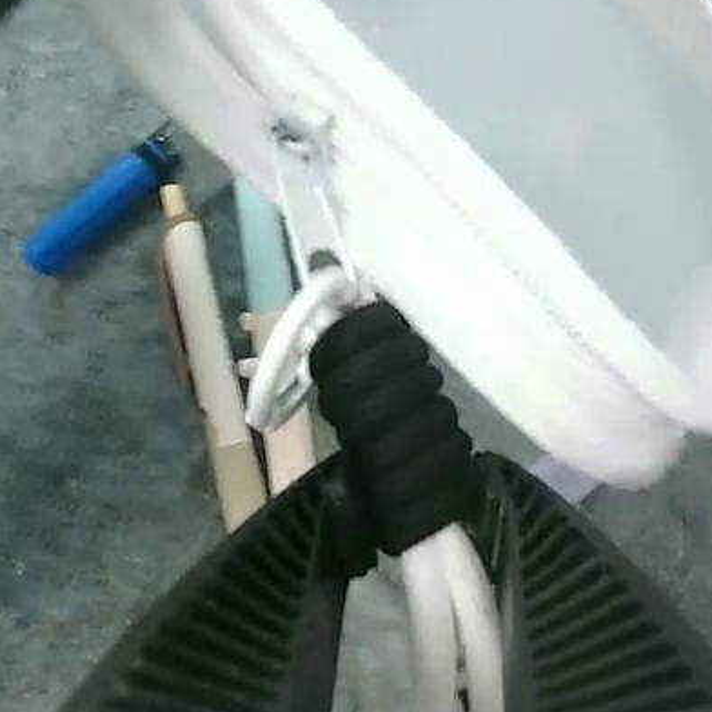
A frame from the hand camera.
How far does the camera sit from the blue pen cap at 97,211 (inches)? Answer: The blue pen cap at 97,211 is at a depth of 9.0in.
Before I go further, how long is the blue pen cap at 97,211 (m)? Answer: The longest visible dimension of the blue pen cap at 97,211 is 0.050m.
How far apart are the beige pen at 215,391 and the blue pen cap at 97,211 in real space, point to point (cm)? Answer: The real-world distance between the beige pen at 215,391 and the blue pen cap at 97,211 is approximately 6.3cm.
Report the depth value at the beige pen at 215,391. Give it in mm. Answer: From where the picture was taken, the beige pen at 215,391 is about 216mm away.
